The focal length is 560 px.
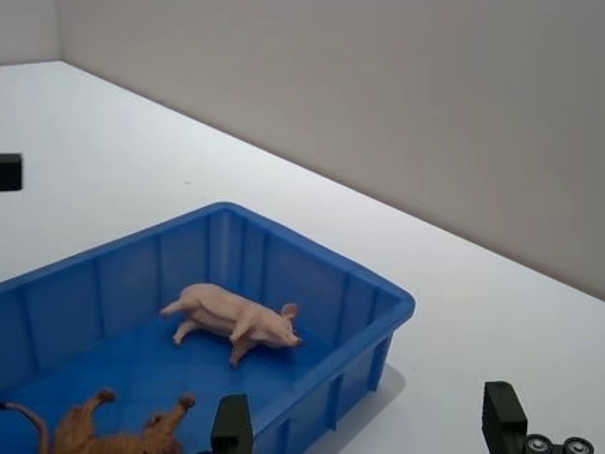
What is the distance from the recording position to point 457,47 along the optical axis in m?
0.537

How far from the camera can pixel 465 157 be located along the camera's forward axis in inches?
22.26

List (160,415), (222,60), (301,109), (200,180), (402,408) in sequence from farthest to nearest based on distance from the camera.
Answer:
(222,60)
(301,109)
(200,180)
(402,408)
(160,415)

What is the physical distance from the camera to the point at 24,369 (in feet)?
1.133

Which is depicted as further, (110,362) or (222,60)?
(222,60)

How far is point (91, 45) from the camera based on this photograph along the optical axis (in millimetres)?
915

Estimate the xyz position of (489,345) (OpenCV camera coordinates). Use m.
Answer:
(0.150, 0.095, 0.431)

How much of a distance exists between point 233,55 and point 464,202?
13.67 inches

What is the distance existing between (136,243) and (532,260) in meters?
0.385

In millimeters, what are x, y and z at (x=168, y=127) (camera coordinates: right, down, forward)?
(-173, -128, 754)

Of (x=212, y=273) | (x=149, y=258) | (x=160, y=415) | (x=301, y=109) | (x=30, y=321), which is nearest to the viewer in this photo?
(x=160, y=415)

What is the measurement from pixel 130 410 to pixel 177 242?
12.2 centimetres

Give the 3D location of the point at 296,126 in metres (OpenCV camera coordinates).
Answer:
(-0.006, -0.123, 0.697)

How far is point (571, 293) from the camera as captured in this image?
51.1 centimetres

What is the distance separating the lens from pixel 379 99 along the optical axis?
0.609 metres

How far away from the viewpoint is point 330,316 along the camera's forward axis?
399 mm

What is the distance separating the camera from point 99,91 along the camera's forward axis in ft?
2.767

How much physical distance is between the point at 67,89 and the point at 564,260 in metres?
0.703

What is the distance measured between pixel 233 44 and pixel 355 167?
22.1cm

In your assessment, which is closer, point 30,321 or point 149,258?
point 30,321

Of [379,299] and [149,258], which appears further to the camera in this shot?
[149,258]

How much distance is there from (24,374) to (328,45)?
1.480 feet

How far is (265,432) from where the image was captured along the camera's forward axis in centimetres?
25.7
